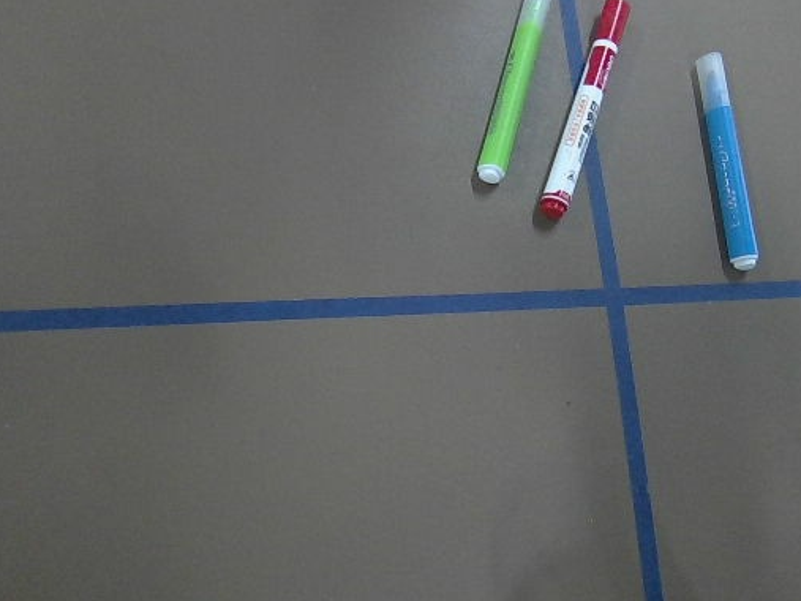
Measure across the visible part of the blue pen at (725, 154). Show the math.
Real span ~ 13.4 cm
Opposite edges: (707, 55), (746, 269)
Apparent span = sqrt((746 - 707)**2 + (269 - 55)**2) = 218 px
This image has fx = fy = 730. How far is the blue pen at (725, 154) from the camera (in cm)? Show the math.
Depth = focal length * real span / apparent span = 730 * 13.4 / 218 = 44.9 cm
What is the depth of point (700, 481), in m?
0.391
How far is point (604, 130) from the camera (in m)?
0.430
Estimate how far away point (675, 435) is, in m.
0.395
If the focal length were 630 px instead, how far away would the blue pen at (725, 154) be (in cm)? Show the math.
Depth = focal length * real span / apparent span = 630 * 13.4 / 218 = 38.7 cm
